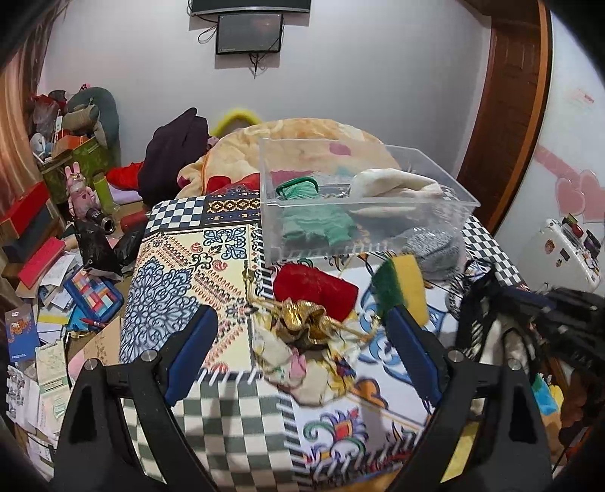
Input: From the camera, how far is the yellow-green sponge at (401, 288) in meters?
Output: ~0.176 m
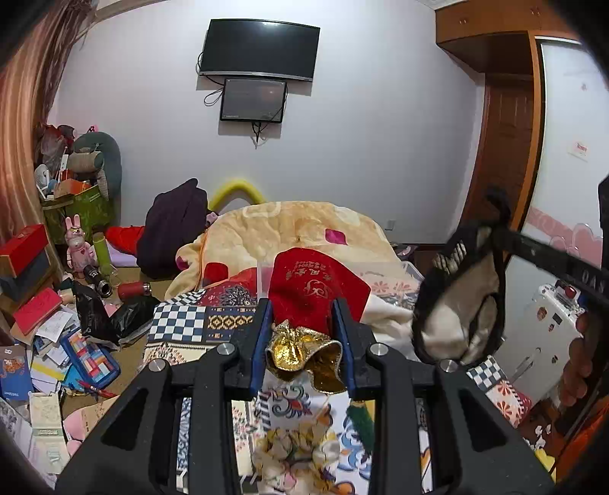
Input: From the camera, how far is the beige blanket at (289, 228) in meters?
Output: ~0.845 m
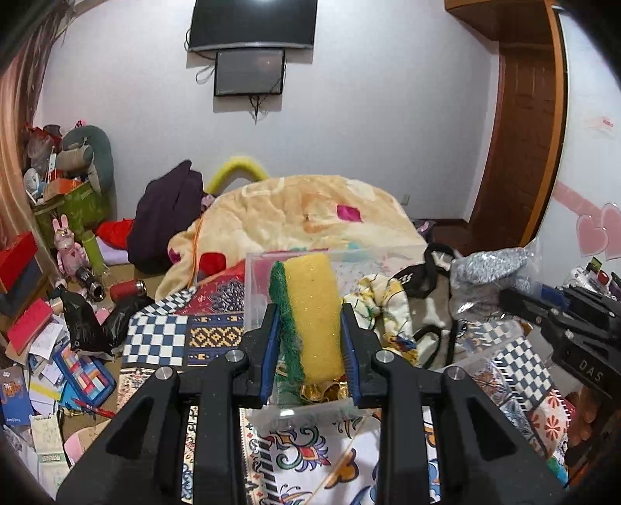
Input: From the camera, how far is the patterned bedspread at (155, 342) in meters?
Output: ~0.215 m
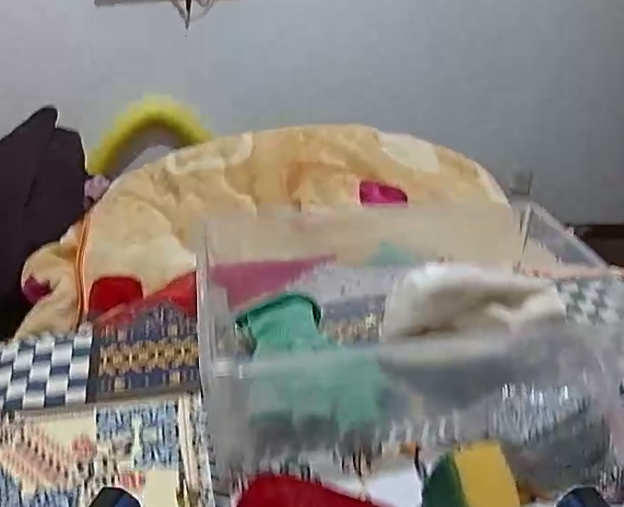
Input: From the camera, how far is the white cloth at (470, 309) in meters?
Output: ~0.320 m
